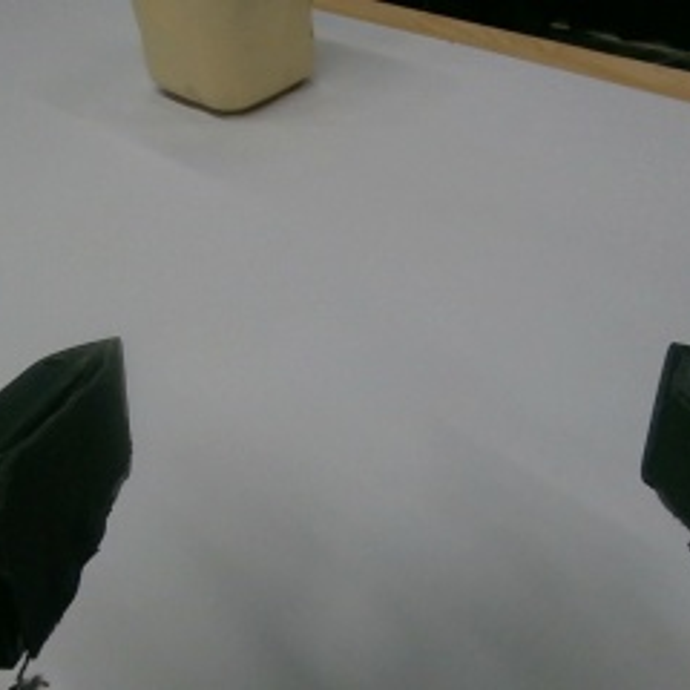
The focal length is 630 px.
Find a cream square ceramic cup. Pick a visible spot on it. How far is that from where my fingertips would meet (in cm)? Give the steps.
Where the fingertips would meet: pixel (373, 381), depth ~ 11.2 cm
Cream square ceramic cup: pixel (225, 47), depth ~ 32.6 cm
Ahead = object depth - fingertip depth = 32.6 - 11.2 = 21.4 cm
Right of the fingertips ~ -6.0 cm
Down from the fingertips ~ -16.2 cm
Total distance = sqrt(ahead**2 + right**2 + down**2) = sqrt(21.4**2 + (-6.0)**2 + (-16.2)**2) = 27.5 cm
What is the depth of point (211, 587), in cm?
16.7
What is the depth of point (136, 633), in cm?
15.9
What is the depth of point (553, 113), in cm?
34.8
